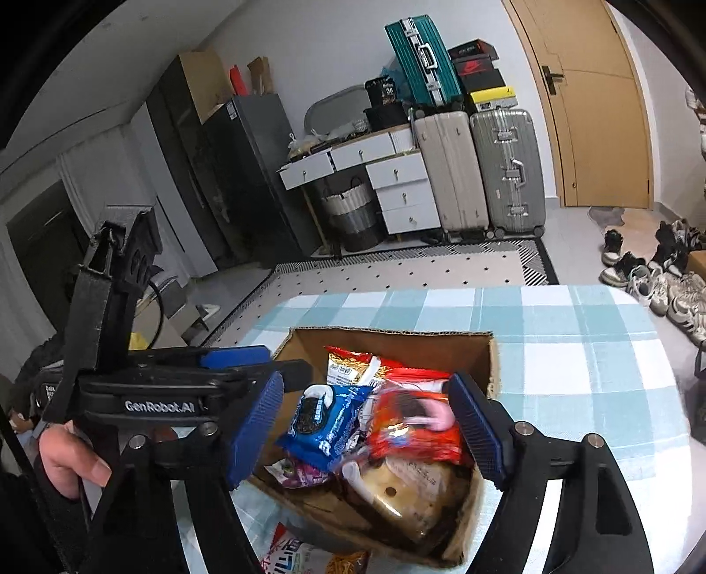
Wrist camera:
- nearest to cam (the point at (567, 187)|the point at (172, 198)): the point at (567, 187)
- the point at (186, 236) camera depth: 2.5m
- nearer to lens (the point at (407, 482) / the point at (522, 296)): the point at (407, 482)
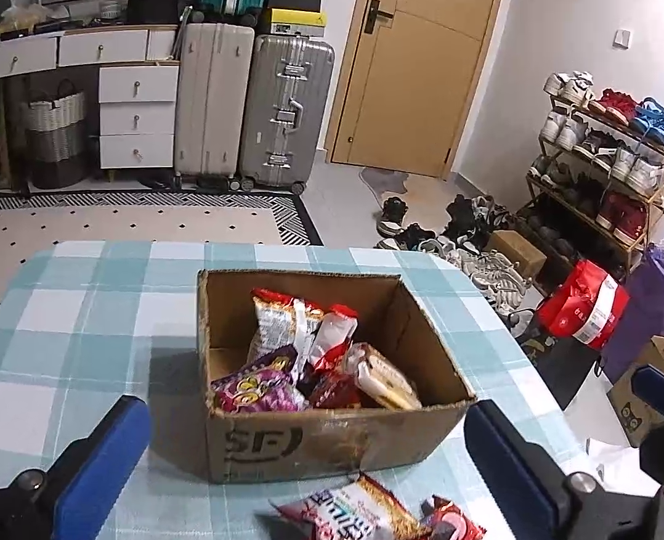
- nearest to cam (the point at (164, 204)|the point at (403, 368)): the point at (403, 368)
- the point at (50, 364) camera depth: 0.3m
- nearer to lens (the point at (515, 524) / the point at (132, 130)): the point at (515, 524)
